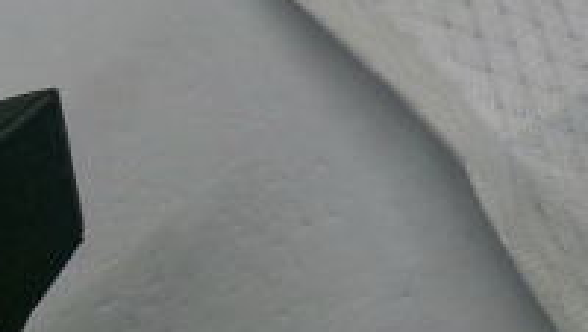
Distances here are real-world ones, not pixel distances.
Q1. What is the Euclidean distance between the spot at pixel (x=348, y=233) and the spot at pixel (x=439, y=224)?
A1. 1.7 cm.

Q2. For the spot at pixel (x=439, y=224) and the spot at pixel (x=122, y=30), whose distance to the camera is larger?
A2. The spot at pixel (x=122, y=30).

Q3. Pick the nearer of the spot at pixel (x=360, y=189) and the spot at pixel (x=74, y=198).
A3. The spot at pixel (x=74, y=198).

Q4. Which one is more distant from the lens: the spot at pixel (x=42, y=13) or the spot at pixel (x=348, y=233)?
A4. The spot at pixel (x=42, y=13).

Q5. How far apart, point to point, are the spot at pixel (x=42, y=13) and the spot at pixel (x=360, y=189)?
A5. 8.1 cm.

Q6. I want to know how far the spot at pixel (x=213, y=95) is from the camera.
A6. 13.1 cm.

